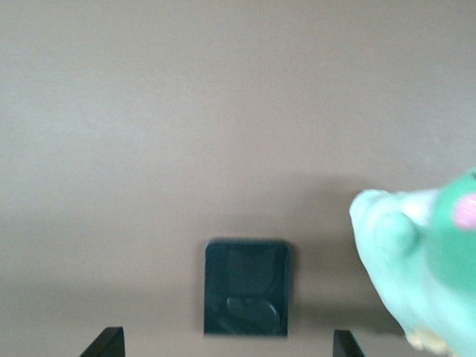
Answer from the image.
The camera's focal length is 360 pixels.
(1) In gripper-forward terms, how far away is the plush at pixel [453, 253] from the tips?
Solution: 0.6 cm forward.
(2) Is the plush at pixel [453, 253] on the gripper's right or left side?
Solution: That's right.
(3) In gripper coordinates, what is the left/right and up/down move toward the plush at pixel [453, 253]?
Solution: Move 10.4 cm right and 3.8 cm up.
